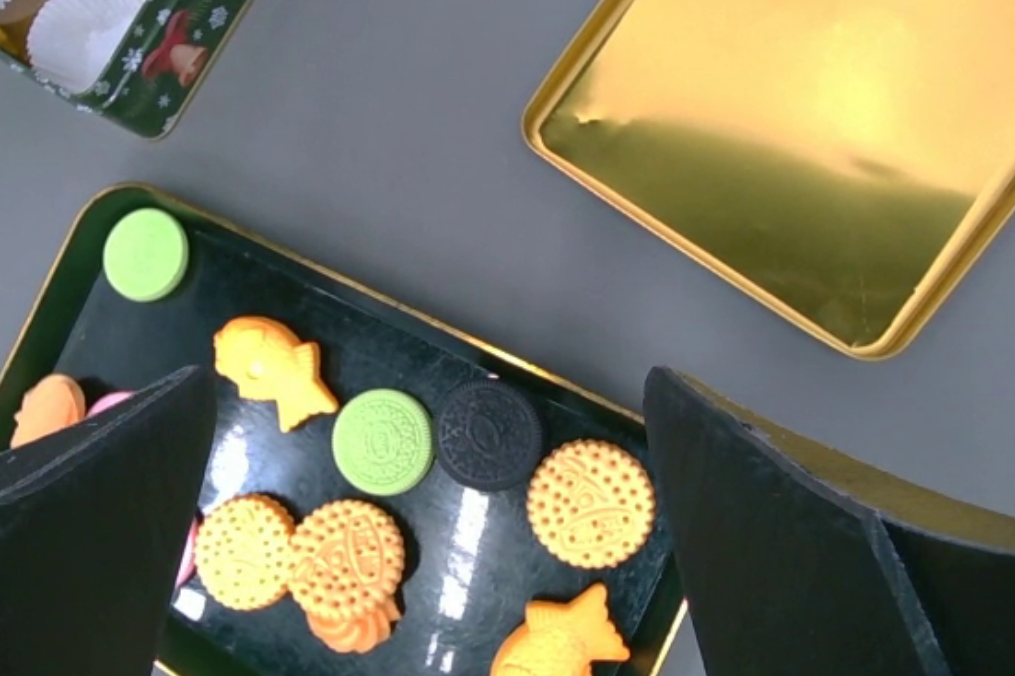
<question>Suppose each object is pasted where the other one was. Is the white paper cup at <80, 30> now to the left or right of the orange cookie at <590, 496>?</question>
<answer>right</answer>
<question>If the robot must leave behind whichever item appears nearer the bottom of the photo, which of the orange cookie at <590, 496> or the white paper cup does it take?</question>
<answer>the white paper cup</answer>
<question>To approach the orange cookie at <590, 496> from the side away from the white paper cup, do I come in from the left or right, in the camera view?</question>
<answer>right</answer>
